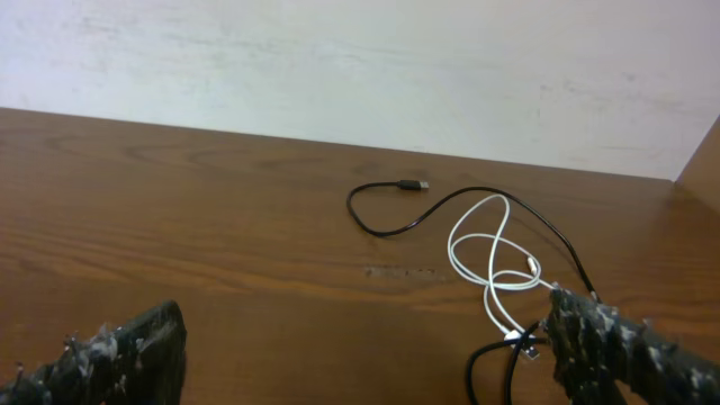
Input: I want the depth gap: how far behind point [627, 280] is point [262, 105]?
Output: 182mm
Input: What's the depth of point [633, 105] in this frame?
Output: 539mm
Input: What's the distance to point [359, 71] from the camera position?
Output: 536mm
